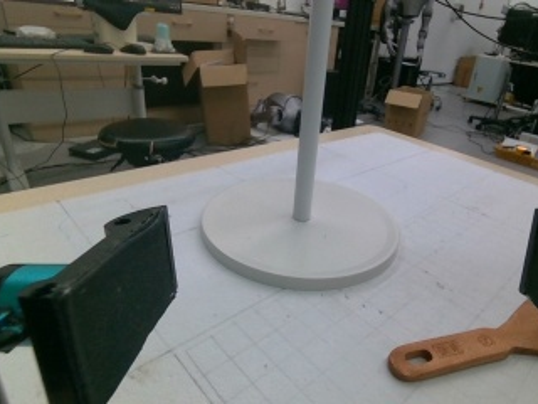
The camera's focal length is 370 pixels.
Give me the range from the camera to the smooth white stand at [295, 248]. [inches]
13.6 inches.
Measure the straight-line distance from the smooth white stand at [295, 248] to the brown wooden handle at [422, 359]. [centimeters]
14.7 centimeters.
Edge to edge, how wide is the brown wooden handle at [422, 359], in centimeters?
2.4 centimeters.
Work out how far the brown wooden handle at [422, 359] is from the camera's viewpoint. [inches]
10.1 inches.
